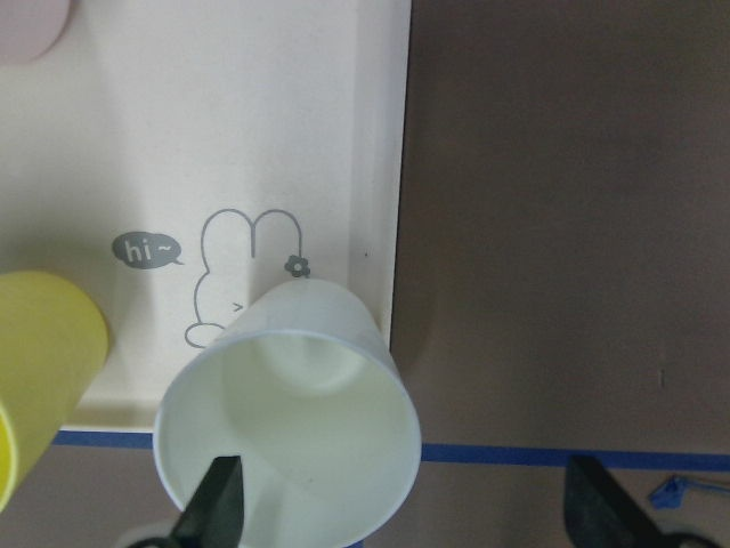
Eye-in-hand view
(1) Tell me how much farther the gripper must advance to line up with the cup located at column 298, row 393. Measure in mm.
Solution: 82 mm.
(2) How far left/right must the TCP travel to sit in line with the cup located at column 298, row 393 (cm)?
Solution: 4.5 cm left.
